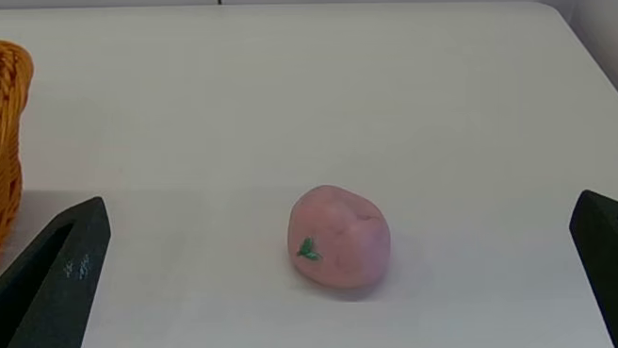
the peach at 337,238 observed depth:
31.6 cm.
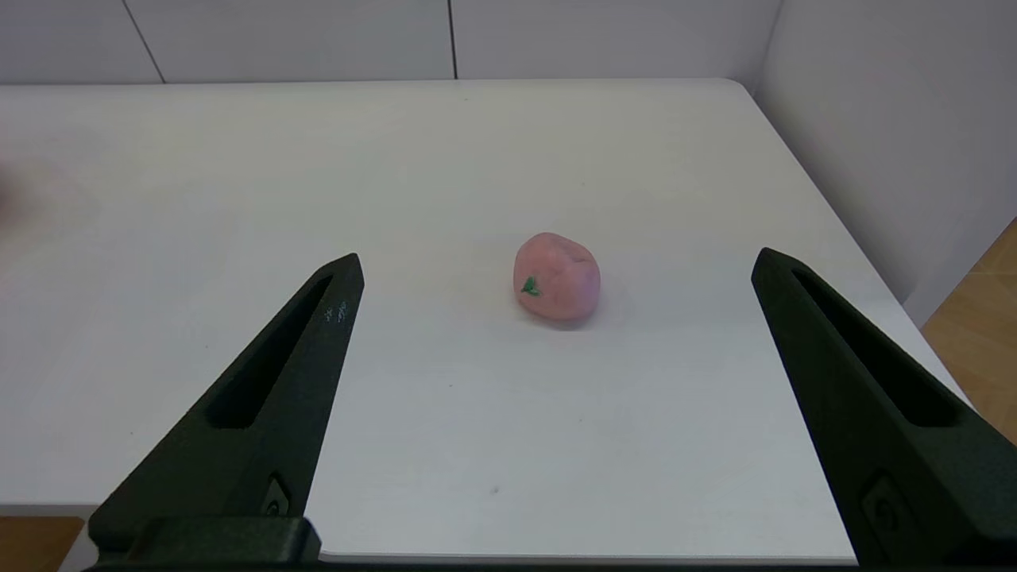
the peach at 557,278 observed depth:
31.5 cm.
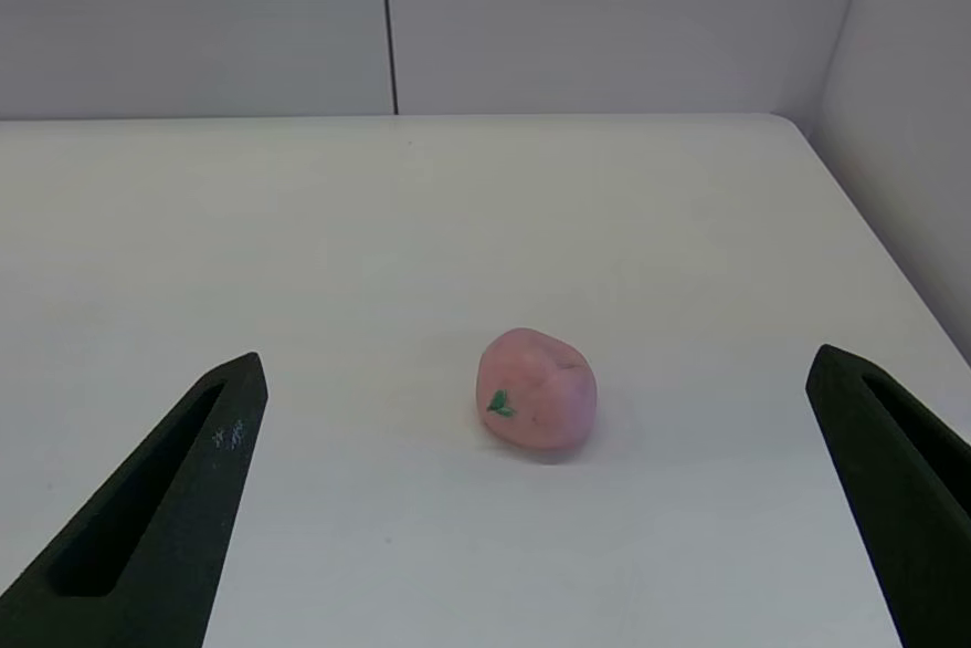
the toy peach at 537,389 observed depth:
31.5 cm.
